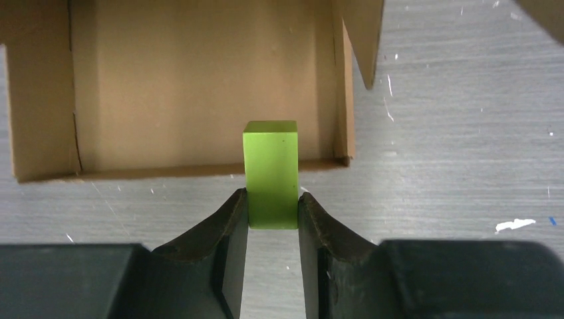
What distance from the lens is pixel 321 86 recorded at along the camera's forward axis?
0.248m

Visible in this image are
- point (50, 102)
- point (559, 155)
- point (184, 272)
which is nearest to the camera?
point (184, 272)

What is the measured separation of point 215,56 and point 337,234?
0.732 feet

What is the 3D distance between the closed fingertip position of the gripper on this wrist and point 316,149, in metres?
0.110

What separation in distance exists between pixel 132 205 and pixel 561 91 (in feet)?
1.240

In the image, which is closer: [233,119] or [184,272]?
[184,272]

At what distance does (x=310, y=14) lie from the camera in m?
0.250

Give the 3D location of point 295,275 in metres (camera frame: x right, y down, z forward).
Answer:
(0.015, 0.099, 0.252)

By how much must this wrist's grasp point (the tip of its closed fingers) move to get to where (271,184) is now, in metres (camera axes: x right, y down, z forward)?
(0.000, -0.008, -0.015)

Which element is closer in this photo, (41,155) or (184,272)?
(184,272)

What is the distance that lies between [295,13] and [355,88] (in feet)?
0.278

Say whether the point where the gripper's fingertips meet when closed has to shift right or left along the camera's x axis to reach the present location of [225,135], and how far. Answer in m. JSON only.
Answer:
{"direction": "left", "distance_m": 0.045}

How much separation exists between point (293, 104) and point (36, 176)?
8.78 inches

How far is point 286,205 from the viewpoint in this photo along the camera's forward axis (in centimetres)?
13.7

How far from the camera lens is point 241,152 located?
25.8 centimetres

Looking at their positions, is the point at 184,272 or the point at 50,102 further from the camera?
the point at 50,102

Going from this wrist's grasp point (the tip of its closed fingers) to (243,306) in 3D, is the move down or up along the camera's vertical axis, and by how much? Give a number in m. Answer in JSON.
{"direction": "down", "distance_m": 0.111}

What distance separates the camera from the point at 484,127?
23.1cm

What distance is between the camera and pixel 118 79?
27.4cm

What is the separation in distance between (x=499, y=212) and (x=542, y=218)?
0.101 feet

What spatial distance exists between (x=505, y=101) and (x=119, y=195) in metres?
0.349

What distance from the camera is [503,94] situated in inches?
9.04

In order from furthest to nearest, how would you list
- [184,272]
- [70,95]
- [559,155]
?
[70,95]
[559,155]
[184,272]

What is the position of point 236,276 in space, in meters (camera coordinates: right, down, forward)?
(-0.014, 0.037, 0.093)

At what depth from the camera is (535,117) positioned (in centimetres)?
22.6

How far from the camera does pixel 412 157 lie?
0.239m

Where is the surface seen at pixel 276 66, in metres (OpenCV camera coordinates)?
(-0.002, -0.086, 0.254)
